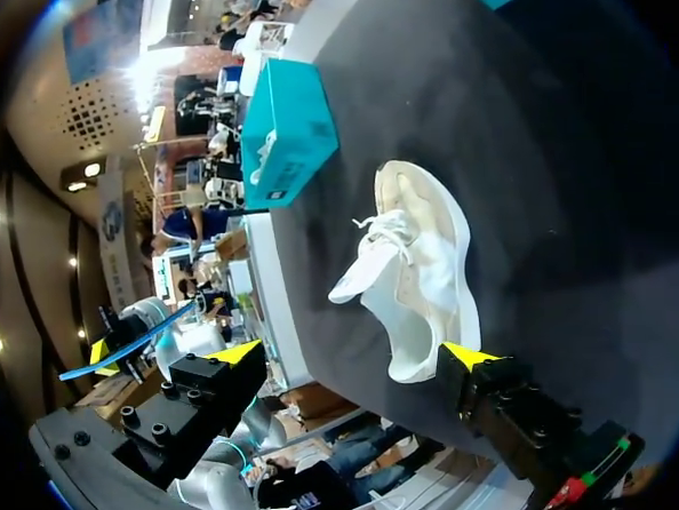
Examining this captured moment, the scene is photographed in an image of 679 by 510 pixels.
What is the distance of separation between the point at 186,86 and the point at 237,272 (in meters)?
5.854

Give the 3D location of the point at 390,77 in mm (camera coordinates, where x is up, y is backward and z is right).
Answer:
(305, -322, 82)

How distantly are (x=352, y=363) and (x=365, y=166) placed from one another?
473 mm

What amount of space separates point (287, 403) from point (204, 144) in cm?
616.4

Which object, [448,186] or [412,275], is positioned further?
[448,186]

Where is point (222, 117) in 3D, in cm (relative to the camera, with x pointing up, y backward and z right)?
(351.9, -490.2, -304.0)

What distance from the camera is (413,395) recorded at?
0.396 meters

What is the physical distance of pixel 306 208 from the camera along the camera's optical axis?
665 mm

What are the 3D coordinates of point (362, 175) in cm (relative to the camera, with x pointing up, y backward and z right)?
(15.0, -43.5, 4.3)

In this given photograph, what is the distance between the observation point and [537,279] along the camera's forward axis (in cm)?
19.7

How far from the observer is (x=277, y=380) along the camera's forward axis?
4.822 ft

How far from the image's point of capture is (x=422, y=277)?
9.64 inches

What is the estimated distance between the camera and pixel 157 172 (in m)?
4.733

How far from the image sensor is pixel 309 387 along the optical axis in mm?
1748

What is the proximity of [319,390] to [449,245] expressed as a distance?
6.290 ft

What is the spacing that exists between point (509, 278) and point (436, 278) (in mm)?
94

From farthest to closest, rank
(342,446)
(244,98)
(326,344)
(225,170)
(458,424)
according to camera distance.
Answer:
(244,98), (225,170), (342,446), (326,344), (458,424)

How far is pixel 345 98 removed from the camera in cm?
43.4

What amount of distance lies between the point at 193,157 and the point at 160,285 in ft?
11.432

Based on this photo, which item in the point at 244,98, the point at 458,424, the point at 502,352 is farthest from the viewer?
the point at 244,98

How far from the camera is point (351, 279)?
23.7 cm

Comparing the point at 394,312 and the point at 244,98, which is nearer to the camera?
the point at 394,312

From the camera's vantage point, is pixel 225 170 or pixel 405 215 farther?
pixel 225 170
